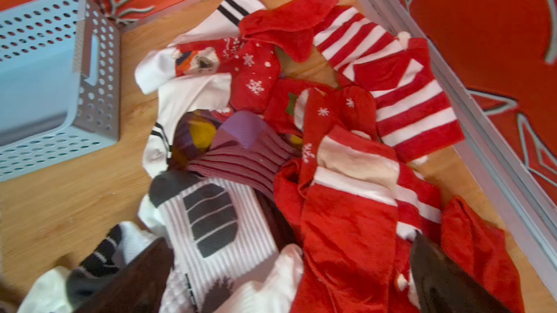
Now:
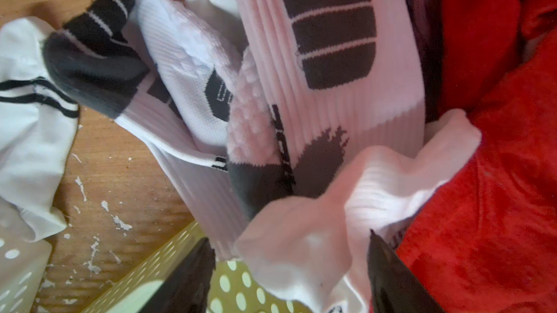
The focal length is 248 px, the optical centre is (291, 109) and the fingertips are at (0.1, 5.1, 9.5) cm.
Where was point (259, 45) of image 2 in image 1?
[176, 243]
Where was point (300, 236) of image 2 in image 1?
out of view
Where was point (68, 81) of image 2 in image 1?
[76, 297]
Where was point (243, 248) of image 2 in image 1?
out of view
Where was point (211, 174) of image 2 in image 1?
out of view
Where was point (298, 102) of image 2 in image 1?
[198, 267]
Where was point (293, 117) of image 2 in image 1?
[196, 278]
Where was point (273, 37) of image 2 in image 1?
[182, 236]
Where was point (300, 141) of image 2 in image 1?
[202, 292]
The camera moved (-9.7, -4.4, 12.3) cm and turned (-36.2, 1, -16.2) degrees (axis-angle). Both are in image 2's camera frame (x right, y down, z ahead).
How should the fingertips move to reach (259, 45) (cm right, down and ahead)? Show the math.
Match in image 1: (176, 243)
Lens distortion: small
Corrected for the turn = (176, 243) rotated by (36.2, -1, 16.2) degrees = (171, 43)
Disparity in x = 171 - 259 = -88 px
Pixels from centre = 171 - 291 = -120 px
Depth = (focal length * move right - pixels from centre * move ahead) / disparity = (248 * (-9.7) - (-120) * 12.3) / (-88) = (-2405.6 - (-1476)) / (-88) = -929.6 / (-88) = 10.6 cm
Right of the camera: about -1.4 cm
Down from the camera: about -2.5 cm
From the fingertips = (right, down, depth) - fingertips = (-1.4, -2.5, 10.6) - (0.1, 5.1, 9.5) = (-1.5, -7.6, 1.1) cm
Between the fingers? no
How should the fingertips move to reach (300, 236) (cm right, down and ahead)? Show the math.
Match in image 1: out of view, so can't triangulate
Depth by eye: about 9.2 cm
Right of the camera: about 0.3 cm
Down from the camera: about 4.4 cm
From the fingertips = (right, down, depth) - fingertips = (0.3, 4.4, 9.2) - (0.1, 5.1, 9.5) = (0.2, -0.7, -0.3) cm
Between the fingers? yes
